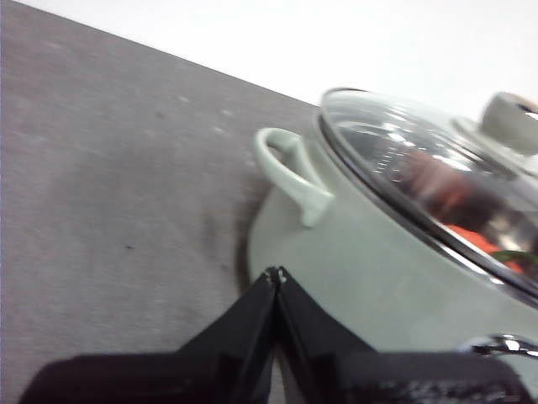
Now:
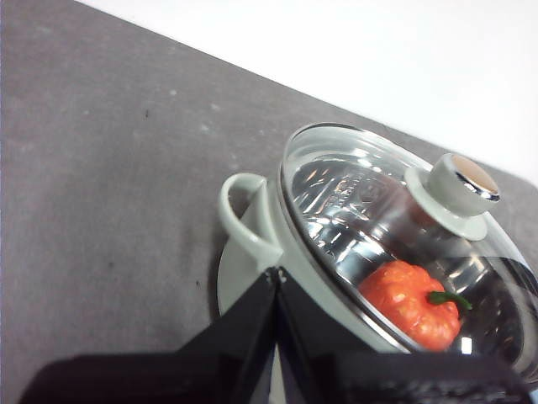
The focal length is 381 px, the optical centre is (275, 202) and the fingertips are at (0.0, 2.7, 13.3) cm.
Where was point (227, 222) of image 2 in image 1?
[269, 167]
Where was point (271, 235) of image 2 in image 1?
[318, 181]
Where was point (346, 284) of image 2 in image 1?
[421, 216]
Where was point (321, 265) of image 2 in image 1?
[387, 201]
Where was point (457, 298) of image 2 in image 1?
[525, 255]
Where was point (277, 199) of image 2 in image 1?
[320, 147]
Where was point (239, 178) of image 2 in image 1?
[273, 133]
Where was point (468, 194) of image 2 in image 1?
[532, 125]
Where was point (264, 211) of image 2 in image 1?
[305, 162]
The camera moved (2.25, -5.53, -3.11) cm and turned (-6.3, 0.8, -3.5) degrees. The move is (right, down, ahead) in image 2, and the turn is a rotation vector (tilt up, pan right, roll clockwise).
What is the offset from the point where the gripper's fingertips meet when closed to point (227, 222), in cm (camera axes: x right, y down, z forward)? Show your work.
Match in image 1: (269, 167)
Lens distortion: small
Without the rotation = (269, 167) rotated by (6.3, -0.8, 3.5) degrees = (267, 124)
Parallax in y = 124 − 222 = -98 px
Pixels from centre = 124 − 202 = -78 px
Depth = (focal length × move down − pixels from centre × move ahead) ÷ parallax = (381 × (-5.53) − (-78) × (-3.11)) ÷ (-98) = (-2106.93 − 242.58) ÷ (-98) = -2349.51 ÷ (-98) = 24.0 cm
Right of the camera = (x − centre x) × depth ÷ focal length = (227 − 275) × 24.0 ÷ 381 = -3.0 cm
Down from the camera = (y − centre y) × depth ÷ focal length = (222 − 202) × 24.0 ÷ 381 = 1.3 cm
From the fingertips = (right, down, depth) − fingertips = (-3.0, 1.3, 24.0) − (0.0, 2.7, 13.3) = (-3.0, -1.4, 10.7) cm
Is that point where the fingertips would close? no
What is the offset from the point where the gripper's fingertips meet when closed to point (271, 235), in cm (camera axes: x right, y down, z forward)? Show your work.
Match in image 1: (318, 181)
Lens distortion: small
Without the rotation = (318, 181) rotated by (6.3, -0.8, 3.5) degrees = (316, 141)
Parallax in y = 141 − 235 = -94 px
Pixels from centre = 141 − 202 = -61 px
Depth = (focal length × move down − pixels from centre × move ahead) ÷ parallax = (381 × (-5.53) − (-61) × (-3.11)) ÷ (-94) = (-2106.93 − 189.71) ÷ (-94) = -2296.64 ÷ (-94) = 24.4 cm
Right of the camera = (x − centre x) × depth ÷ focal length = (271 − 275) × 24.4 ÷ 381 = -0.3 cm
Down from the camera = (y − centre y) × depth ÷ focal length = (235 − 202) × 24.4 ÷ 381 = 2.1 cm
From the fingertips = (right, down, depth) − fingertips = (-0.3, 2.1, 24.4) − (0.0, 2.7, 13.3) = (-0.3, -0.6, 11.1) cm
Is that point where the fingertips would close? no
